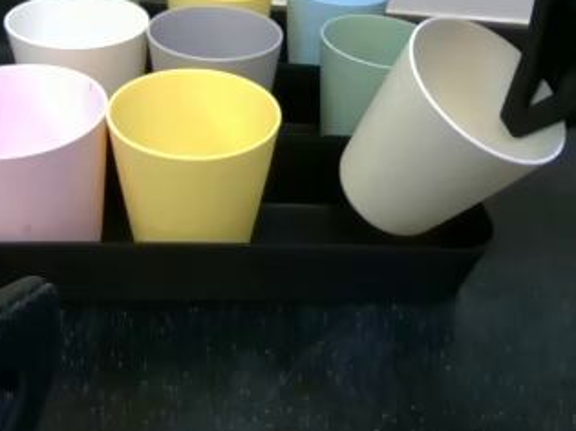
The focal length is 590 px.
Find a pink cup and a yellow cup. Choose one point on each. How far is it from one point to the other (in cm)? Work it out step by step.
Pink cup: at (8, 126), depth ≈ 26.7 cm
Yellow cup: at (196, 117), depth ≈ 29.0 cm
Gap in the image plane ≈ 8.1 cm
Depth gap = 29.0 − 26.7 = 2.3 cm
Distance = √(gap in the image plane² + depth gap²) = √(8.1² + 2.3²) = 8.4 cm
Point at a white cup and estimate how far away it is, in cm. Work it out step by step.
Position in the image: (436, 154)
Opposite edges: (396, 62), (478, 200)
Span in pixels = √((478 − 396)² + (200 − 62)²) = 161 px
Physical span ≈ 6.8 cm
Distance from the camera = focal length × physical span ÷ span in pixels = 590 × 6.8 ÷ 161 = 24.9 cm
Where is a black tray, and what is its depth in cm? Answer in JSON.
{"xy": [317, 256], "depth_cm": 25.9}
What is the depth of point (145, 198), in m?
0.245
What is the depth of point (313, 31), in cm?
40.2
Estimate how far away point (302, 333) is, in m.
0.270
